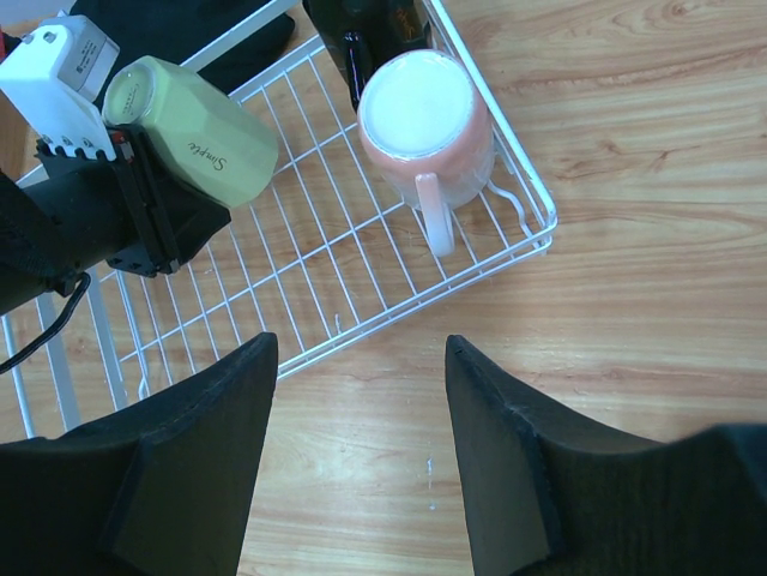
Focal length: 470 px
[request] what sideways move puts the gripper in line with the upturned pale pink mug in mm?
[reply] right: 32
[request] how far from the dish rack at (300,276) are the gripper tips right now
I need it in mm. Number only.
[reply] 307
